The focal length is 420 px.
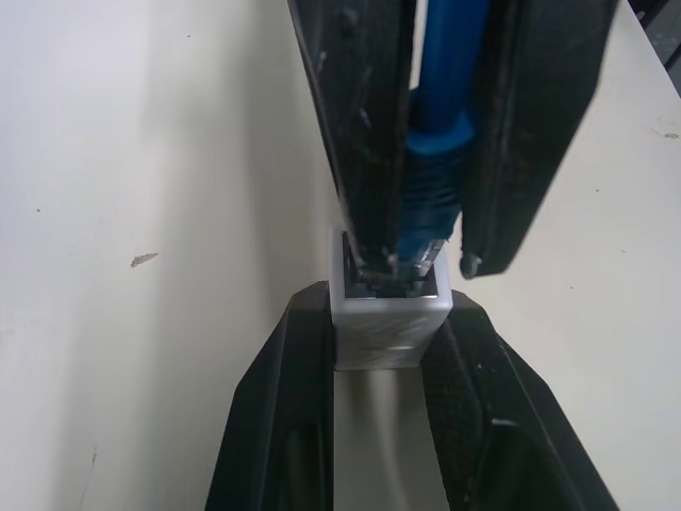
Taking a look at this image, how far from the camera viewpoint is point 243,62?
0.15 meters

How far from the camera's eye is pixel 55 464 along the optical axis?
9.0 centimetres

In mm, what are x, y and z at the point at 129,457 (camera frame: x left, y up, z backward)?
(46, -44, -91)

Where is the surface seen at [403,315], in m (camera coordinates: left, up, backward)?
(-0.011, -0.010, -0.072)

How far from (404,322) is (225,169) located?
3.23 inches

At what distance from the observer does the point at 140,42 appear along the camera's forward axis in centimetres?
15.5

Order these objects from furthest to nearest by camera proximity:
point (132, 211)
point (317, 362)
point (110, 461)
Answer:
1. point (132, 211)
2. point (110, 461)
3. point (317, 362)

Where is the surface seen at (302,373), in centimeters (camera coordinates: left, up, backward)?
(0.6, -1.8, -6.4)

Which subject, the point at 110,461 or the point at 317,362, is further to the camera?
the point at 110,461

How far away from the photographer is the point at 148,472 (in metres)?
0.09

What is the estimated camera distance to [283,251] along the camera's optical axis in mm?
115

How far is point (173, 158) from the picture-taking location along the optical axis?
131 mm

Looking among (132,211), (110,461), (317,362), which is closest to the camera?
(317,362)

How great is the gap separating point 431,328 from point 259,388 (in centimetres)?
3.2

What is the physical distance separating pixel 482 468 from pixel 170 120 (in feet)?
0.44

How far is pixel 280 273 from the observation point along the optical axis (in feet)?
0.37

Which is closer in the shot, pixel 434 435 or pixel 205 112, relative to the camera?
pixel 434 435

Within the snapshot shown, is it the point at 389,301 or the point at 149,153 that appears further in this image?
the point at 149,153

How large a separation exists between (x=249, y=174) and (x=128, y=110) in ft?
0.17

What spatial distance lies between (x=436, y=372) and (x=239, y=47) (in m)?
0.14

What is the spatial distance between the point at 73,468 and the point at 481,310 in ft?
0.30

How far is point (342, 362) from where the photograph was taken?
90mm

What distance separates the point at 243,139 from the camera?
13.5 centimetres
